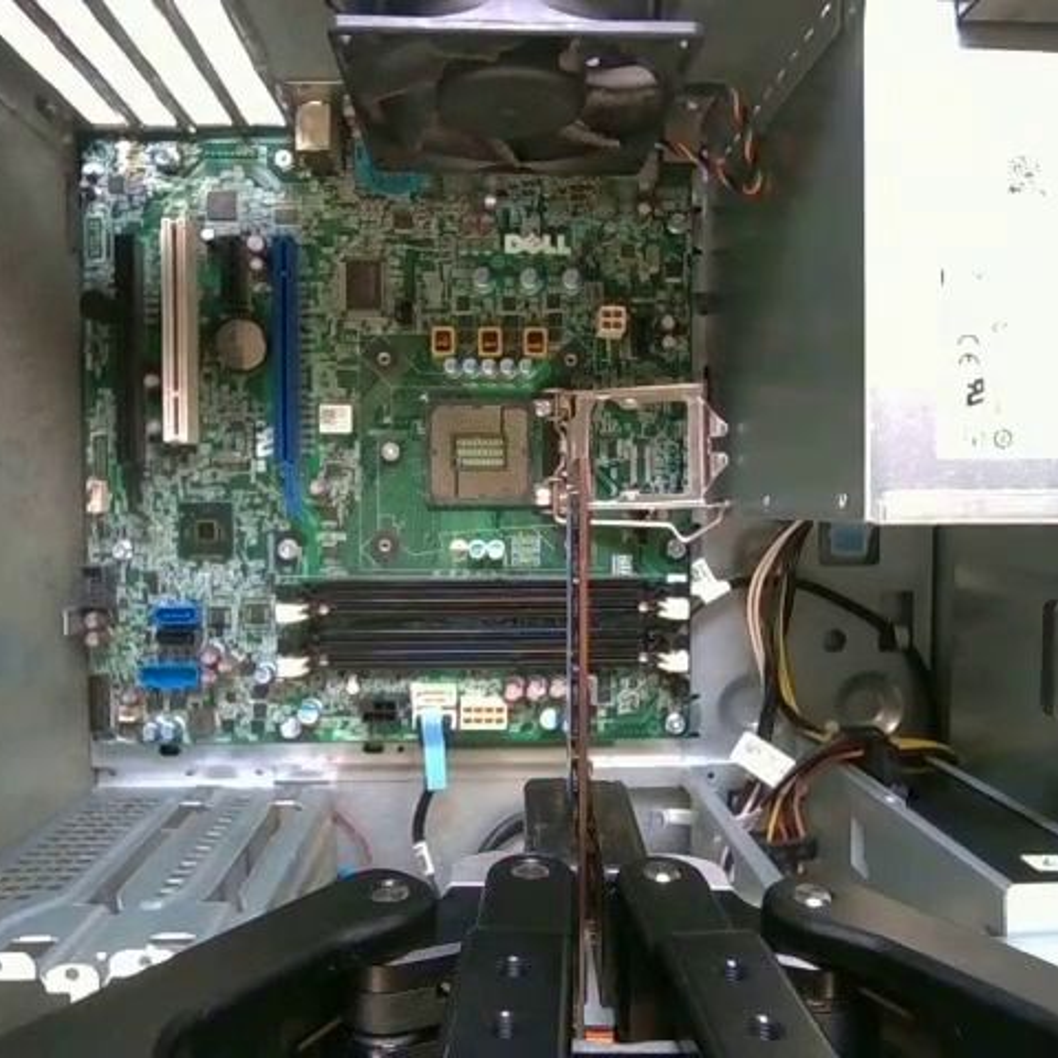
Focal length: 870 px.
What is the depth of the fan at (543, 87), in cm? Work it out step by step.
Real size ~ 9.0 cm
Opposite edges: (347, 87), (677, 87)
Apparent size = 677 - 347 = 330 px
Distance = focal length * real size / apparent size = 870 * 9.0 / 330 = 23.7 cm
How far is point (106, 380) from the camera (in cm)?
34.5
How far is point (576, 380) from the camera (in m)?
0.351
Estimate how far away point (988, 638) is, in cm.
32.5
